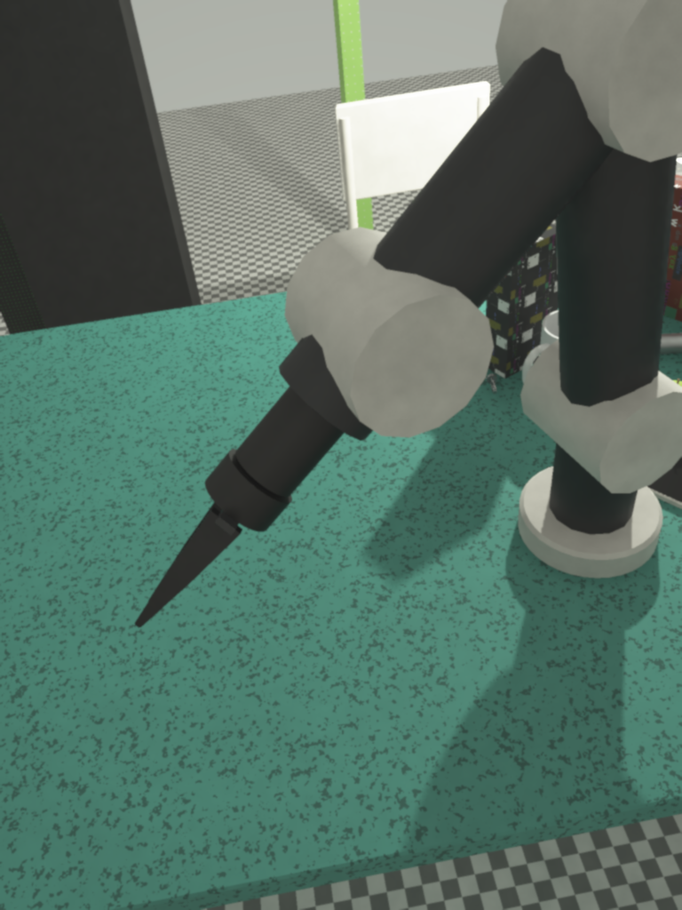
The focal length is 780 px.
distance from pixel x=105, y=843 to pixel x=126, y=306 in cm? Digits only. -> 156
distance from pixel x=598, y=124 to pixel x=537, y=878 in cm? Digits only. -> 132
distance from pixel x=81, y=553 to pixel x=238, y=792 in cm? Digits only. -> 35
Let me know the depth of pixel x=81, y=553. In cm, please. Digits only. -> 87
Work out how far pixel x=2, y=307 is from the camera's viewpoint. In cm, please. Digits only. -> 232
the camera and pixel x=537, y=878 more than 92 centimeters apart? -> Yes
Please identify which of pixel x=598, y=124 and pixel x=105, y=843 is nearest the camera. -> pixel x=598, y=124
